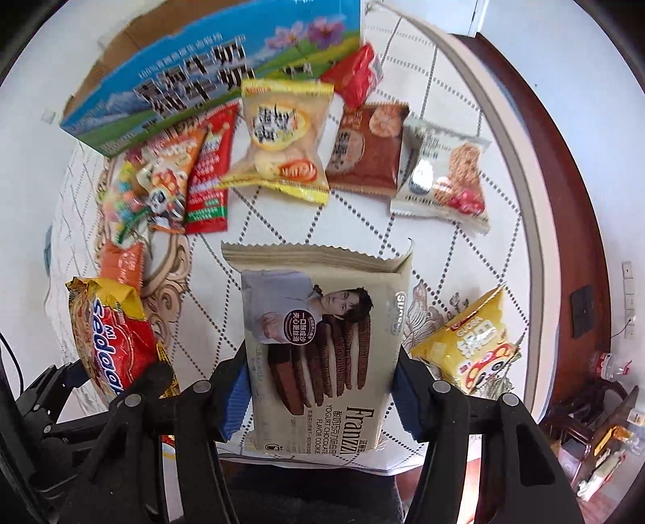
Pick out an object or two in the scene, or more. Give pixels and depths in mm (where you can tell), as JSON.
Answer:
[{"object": "cookie pack", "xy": [323, 335], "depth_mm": 85}, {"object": "yellow snack bag", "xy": [472, 347]}, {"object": "white cereal bar wrapper", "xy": [444, 173], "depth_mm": 176}, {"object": "flat brown packet", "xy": [367, 149], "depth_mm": 193}, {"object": "quilted white cloth", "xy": [444, 250], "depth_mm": 187}, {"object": "noodle pack", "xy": [113, 339]}]

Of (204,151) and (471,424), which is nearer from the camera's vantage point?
(471,424)

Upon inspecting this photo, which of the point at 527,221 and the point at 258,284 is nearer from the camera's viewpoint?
the point at 258,284

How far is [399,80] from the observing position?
0.185 m

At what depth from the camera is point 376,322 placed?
85mm

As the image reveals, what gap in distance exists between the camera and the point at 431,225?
18.8 cm

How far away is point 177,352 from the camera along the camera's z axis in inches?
8.82

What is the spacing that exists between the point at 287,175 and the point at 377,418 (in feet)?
0.616

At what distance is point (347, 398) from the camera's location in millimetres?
90

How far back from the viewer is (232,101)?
21.6cm

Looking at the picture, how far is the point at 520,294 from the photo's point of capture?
17.2cm

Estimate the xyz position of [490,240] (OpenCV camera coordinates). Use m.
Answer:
(0.150, -0.030, 0.180)

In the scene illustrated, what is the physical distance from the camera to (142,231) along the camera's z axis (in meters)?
0.232

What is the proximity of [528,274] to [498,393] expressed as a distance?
0.120m

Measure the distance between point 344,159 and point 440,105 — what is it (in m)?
0.116

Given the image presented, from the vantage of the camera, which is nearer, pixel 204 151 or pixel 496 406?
pixel 496 406

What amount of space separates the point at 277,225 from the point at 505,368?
0.256 m

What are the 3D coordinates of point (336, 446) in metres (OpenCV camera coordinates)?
(0.008, 0.081, 0.097)
